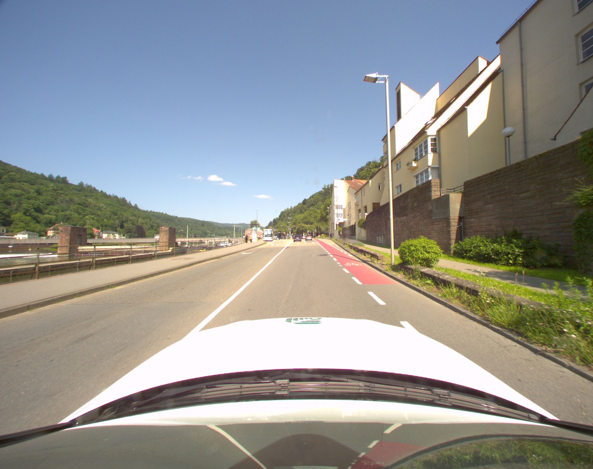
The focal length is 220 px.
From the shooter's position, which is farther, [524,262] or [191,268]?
[191,268]

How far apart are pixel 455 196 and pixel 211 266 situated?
517 inches

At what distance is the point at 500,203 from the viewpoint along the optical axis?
9.35m

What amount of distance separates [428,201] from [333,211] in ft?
200

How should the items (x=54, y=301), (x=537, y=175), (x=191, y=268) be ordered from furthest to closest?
(x=191, y=268) > (x=537, y=175) > (x=54, y=301)

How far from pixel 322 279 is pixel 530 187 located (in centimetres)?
828

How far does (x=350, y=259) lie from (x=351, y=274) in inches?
188

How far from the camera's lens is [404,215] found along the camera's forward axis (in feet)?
54.8

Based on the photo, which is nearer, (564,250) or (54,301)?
(54,301)

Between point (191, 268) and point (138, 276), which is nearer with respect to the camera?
point (138, 276)

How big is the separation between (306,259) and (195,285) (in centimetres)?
741

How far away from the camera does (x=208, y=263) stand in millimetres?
13268

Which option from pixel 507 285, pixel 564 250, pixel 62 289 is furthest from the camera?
pixel 564 250

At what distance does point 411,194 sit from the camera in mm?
15416

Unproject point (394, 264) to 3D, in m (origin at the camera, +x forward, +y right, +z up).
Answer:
(9.08, 3.84, -1.26)

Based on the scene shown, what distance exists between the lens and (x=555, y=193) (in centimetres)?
730

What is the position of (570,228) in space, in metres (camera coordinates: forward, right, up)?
(6.29, 7.65, 0.13)

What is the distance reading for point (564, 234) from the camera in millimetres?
7079

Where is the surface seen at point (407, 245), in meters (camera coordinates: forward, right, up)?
(7.87, 3.80, -0.44)

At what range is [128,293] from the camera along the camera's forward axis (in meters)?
6.30

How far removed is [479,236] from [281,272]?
28.5ft

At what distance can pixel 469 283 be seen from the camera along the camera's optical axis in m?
4.67

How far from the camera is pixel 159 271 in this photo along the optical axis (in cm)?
953
